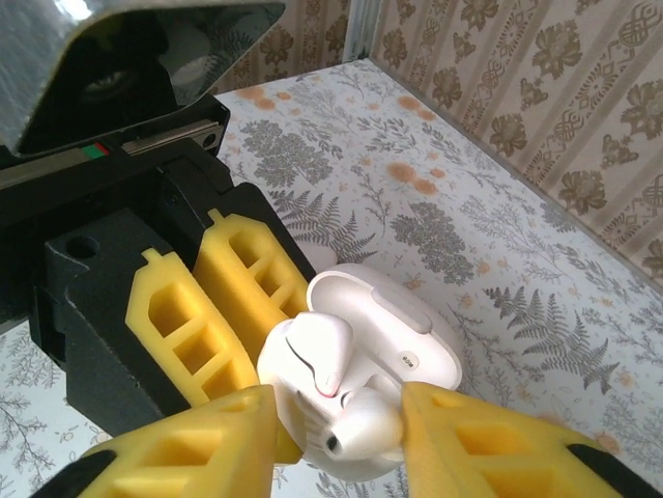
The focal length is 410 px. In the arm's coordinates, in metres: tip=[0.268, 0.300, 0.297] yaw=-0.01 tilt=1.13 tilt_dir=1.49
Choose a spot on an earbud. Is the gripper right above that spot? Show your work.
Earbud: at (321, 337)
Spot straight below the gripper: (339, 403)
Offset right in the picture ≈ -0.005 m
Offset up in the picture ≈ 0.012 m
Picture right, in the arm's axes = (cos(yaw), sin(yaw)) = (cos(-0.01), sin(-0.01)) = (1.000, -0.010)
Picture up, in the arm's axes = (-sin(yaw), cos(yaw)) = (0.010, 1.000)
Move = offset right × picture right + offset up × picture up = -0.005 × (1.000, -0.010) + 0.012 × (0.010, 1.000) = (-0.005, 0.012) m
New position = tip + move = (0.268, 0.300) + (-0.005, 0.012) = (0.263, 0.312) m
Distance to move = √((-0.005)² + 0.012²) = 0.013 m
Lined up (within 0.02 m)? 0.013 < 0.02, so yes
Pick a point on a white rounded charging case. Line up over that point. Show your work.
White rounded charging case: at (401, 342)
Spot straight below the gripper: (339, 403)
Offset right in the picture ≈ 0.015 m
Offset up in the picture ≈ 0.014 m
Picture right, in the arm's axes = (cos(yaw), sin(yaw)) = (cos(-0.01), sin(-0.01)) = (1.000, -0.010)
Picture up, in the arm's axes = (-sin(yaw), cos(yaw)) = (0.010, 1.000)
Move = offset right × picture right + offset up × picture up = 0.015 × (1.000, -0.010) + 0.014 × (0.010, 1.000) = (0.015, 0.014) m
New position = tip + move = (0.268, 0.300) + (0.015, 0.014) = (0.283, 0.314) m
Distance to move = √(0.015² + 0.014²) = 0.021 m
Lined up before moving (within 0.02 m)? 0.021 ≥ 0.02, so no
